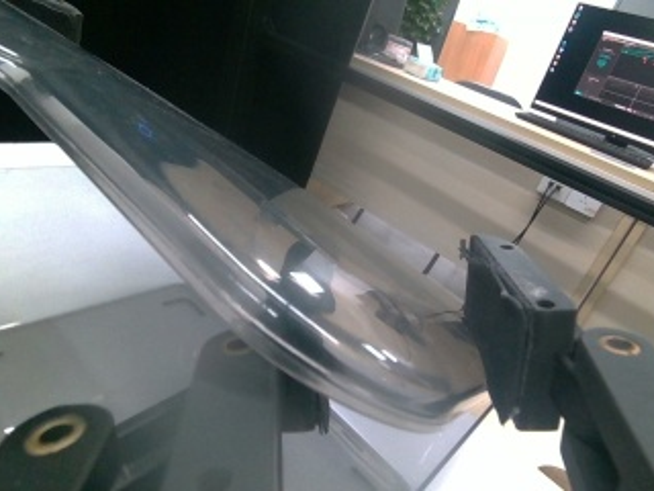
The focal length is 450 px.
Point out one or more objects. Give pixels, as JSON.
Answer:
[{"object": "lid", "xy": [184, 215]}]

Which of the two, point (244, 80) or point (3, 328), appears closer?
point (3, 328)

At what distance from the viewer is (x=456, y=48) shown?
3.997 meters

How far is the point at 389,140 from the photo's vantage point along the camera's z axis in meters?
1.541

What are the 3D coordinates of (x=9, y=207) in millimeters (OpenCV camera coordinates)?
(-160, -19, 236)

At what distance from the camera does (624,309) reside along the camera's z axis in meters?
1.191

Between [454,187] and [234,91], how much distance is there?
776 mm

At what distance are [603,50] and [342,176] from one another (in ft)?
3.222

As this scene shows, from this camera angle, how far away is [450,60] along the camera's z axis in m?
4.058

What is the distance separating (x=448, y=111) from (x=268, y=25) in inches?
25.63

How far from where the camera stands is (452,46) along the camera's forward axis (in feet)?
13.201

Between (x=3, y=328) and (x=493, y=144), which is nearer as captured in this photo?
(x=3, y=328)

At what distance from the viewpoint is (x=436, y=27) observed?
3.969m

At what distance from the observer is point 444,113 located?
3.407 feet

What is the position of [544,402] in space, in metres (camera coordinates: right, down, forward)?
(0.037, 0.026, 0.072)

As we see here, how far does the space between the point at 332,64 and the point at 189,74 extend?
1.503 ft

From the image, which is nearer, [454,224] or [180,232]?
[180,232]

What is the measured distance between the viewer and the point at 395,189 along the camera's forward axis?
5.179 ft
